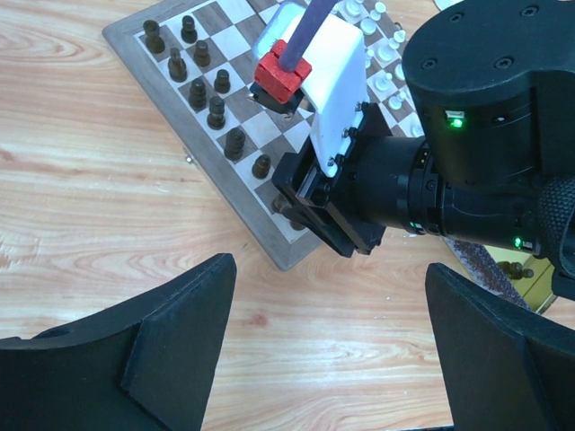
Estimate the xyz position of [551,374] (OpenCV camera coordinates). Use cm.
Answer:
(4.4, 2.7, 5.9)

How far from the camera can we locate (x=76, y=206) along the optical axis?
37.6 centimetres

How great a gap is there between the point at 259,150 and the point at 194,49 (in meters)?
0.113

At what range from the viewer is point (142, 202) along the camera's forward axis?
1.274ft

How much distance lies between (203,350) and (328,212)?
0.428 feet

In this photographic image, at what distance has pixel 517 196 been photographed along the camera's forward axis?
0.168 m

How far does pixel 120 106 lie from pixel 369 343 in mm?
351

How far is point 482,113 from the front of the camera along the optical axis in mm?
127

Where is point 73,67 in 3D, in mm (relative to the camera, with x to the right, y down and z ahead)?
(-205, -143, 397)

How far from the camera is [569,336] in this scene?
0.073m

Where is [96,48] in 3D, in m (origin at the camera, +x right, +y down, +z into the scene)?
(-0.187, -0.166, 0.405)

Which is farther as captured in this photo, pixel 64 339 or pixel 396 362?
pixel 396 362

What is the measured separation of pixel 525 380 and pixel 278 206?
32.0cm

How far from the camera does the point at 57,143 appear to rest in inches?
15.05

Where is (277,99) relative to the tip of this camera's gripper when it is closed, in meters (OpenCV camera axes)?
(-0.020, -0.075, 0.036)

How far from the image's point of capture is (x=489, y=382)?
8.4cm

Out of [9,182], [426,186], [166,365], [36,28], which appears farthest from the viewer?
[36,28]

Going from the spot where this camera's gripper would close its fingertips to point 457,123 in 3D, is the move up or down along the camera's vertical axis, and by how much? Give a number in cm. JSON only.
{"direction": "up", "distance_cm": 5.4}

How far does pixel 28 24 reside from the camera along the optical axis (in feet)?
1.298

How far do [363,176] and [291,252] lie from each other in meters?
0.173

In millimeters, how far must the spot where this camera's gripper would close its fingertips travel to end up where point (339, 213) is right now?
84

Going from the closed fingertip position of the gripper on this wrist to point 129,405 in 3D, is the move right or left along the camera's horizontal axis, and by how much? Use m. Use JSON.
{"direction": "left", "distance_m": 0.047}

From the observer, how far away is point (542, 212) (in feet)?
0.490

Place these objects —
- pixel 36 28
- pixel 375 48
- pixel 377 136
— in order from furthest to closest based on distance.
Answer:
pixel 375 48, pixel 36 28, pixel 377 136

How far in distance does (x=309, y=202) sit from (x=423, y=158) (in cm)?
6.7

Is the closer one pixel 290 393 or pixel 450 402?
pixel 450 402

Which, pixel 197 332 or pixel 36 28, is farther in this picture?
pixel 36 28
